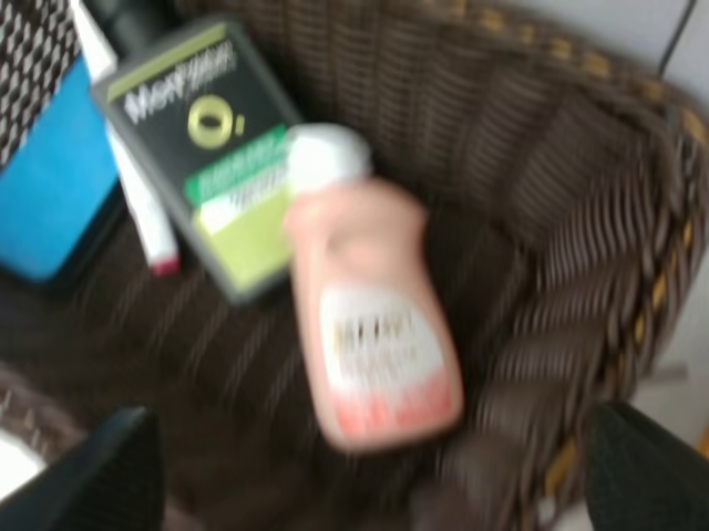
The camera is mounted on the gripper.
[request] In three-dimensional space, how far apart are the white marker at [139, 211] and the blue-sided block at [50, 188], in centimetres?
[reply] Best guess: 7.1cm.
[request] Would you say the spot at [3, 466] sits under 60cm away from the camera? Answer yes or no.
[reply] yes
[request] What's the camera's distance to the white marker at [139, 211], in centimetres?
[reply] It's about 33.4cm away.
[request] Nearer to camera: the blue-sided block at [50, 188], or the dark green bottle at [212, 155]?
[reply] The dark green bottle is closest.
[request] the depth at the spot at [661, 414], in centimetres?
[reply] Close to 27.9cm.
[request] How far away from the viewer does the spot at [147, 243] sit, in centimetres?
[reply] About 34.1cm from the camera.
